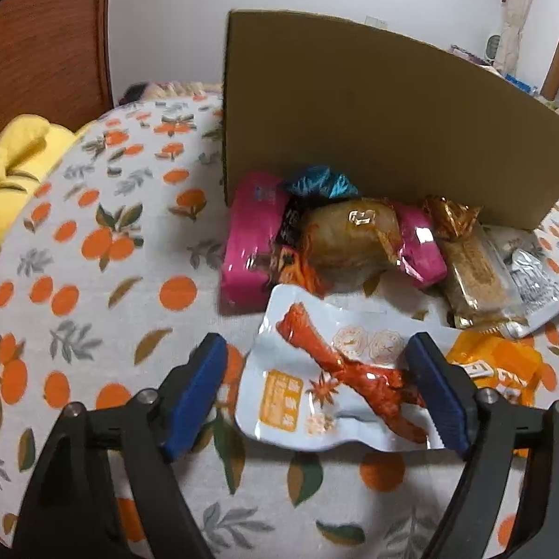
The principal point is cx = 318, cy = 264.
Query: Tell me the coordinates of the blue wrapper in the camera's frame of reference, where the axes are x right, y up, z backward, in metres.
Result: (-0.001, 0.042, -0.145)
